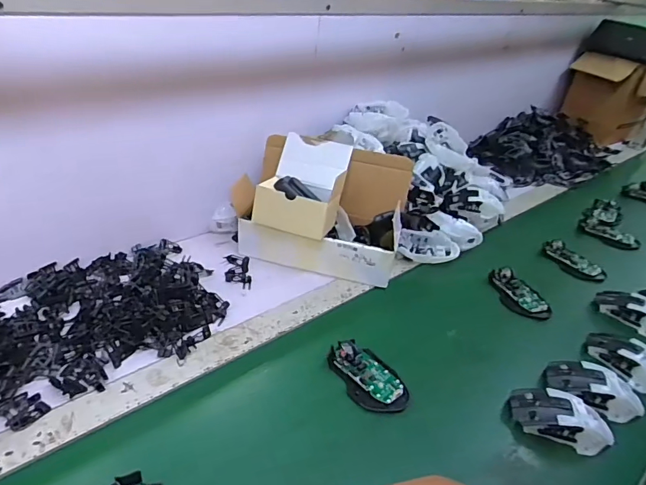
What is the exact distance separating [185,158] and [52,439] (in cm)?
45.4

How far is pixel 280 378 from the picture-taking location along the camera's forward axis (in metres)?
0.553

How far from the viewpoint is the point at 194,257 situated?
29.21 inches

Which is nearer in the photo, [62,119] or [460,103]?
[62,119]

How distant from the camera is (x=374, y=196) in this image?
774mm

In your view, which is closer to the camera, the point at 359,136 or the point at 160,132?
the point at 160,132

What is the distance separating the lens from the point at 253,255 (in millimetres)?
764

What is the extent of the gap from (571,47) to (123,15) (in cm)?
156.7

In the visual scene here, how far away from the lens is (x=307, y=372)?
56.8 cm

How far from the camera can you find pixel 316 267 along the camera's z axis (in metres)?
0.753

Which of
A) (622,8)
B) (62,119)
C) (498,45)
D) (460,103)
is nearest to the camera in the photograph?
(62,119)

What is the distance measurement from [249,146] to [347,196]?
0.656ft

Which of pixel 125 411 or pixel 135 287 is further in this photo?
pixel 135 287

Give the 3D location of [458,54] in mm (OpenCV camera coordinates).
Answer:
(411, -573, 1389)

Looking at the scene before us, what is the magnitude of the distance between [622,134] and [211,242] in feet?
5.784

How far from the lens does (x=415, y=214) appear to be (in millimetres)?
880

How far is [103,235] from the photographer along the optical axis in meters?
0.684

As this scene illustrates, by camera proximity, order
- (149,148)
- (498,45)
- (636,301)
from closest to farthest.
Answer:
1. (149,148)
2. (636,301)
3. (498,45)

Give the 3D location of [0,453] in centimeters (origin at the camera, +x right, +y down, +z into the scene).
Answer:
(-32.9, 21.6, 42.8)

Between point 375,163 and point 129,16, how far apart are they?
43.3 cm

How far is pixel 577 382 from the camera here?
60.1cm

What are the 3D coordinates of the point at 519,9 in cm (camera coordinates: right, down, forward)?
(54.0, -64.2, 127.0)

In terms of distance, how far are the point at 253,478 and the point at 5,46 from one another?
59.2 cm
